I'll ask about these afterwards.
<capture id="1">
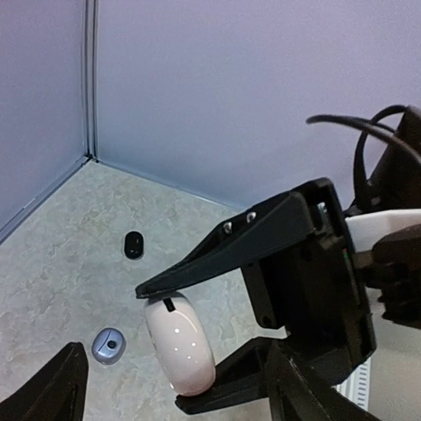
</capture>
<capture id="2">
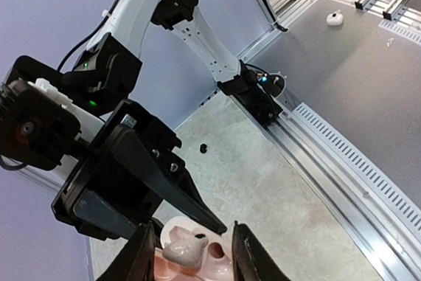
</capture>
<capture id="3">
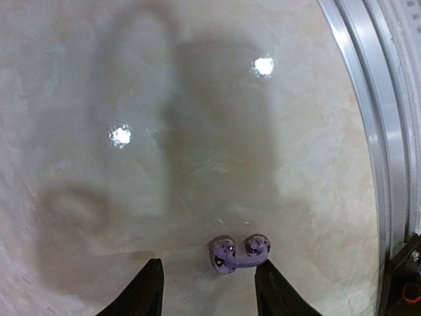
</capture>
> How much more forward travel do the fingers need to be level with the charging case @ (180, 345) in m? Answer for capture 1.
Approx. 0.013 meters.
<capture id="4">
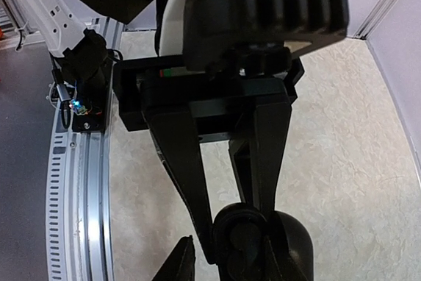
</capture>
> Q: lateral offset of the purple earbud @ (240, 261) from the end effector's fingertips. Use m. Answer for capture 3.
It's 0.016 meters to the right.
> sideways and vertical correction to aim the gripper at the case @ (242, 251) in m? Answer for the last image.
0.006 meters to the right and 0.001 meters down.
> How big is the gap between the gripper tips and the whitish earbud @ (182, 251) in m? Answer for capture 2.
0.011 meters away.
